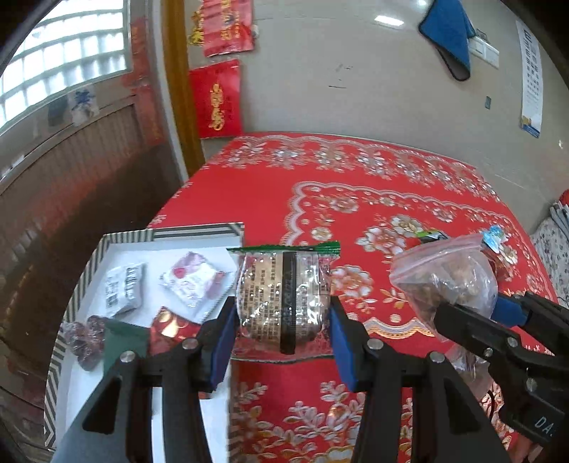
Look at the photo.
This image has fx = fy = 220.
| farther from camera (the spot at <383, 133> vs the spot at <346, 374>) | the spot at <383, 133> |
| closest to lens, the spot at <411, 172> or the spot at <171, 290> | the spot at <171, 290> |
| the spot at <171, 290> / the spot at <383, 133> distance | 0.702m |
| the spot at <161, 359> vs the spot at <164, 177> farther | the spot at <164, 177> |
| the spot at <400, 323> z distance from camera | 0.194m |
